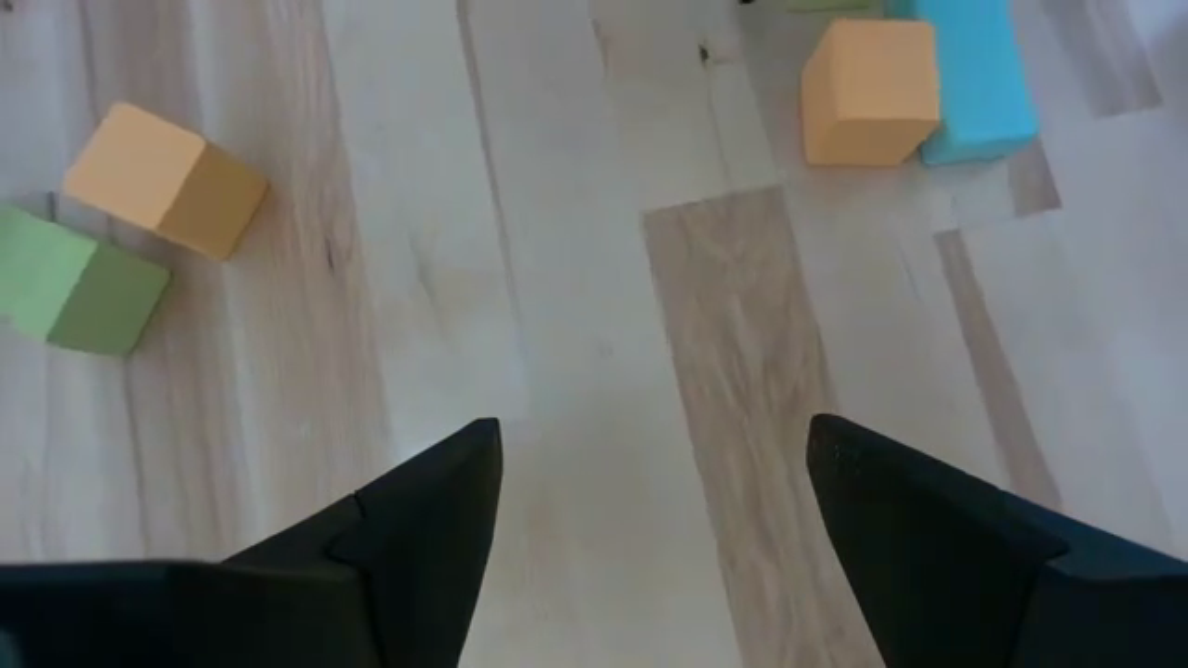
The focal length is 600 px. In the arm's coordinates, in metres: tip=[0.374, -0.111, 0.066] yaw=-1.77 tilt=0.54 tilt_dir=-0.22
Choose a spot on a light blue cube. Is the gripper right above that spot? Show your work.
Light blue cube: pixel (988, 110)
Spot straight below the gripper: (633, 450)
Error right in the image ≈ 0.107 m
Error up in the image ≈ 0.098 m
Image right, in the arm's axes = (cos(yaw), sin(yaw)) = (cos(-1.77), sin(-1.77)) = (-0.198, -0.980)
Image up, in the arm's axes = (-sin(yaw), cos(yaw)) = (0.980, -0.198)
Move = error right × image right + error up × image up = 0.107 × (-0.198, -0.980) + 0.098 × (0.980, -0.198) = (0.075, -0.124) m
New position = tip + move = (0.374, -0.111) + (0.075, -0.124) = (0.449, -0.235) m
Length of the move = √(0.075² + (-0.124)²) = 0.145 m
Lined up (within 0.02 m)? 0.145 ≥ 0.02, so no
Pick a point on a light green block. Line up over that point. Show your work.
Light green block: pixel (80, 288)
Spot straight below the gripper: (633, 450)
Error right in the image ≈ -0.148 m
Error up in the image ≈ 0.042 m
Image right, in the arm's axes = (cos(yaw), sin(yaw)) = (cos(-1.77), sin(-1.77)) = (-0.198, -0.980)
Image up, in the arm's axes = (-sin(yaw), cos(yaw)) = (0.980, -0.198)
Move = error right × image right + error up × image up = -0.148 × (-0.198, -0.980) + 0.042 × (0.980, -0.198) = (0.070, 0.137) m
New position = tip + move = (0.374, -0.111) + (0.070, 0.137) = (0.444, 0.026) m
Length of the move = √(0.070² + 0.137²) = 0.154 m
Already lined up (within 0.02 m)? 0.154 ≥ 0.02, so no
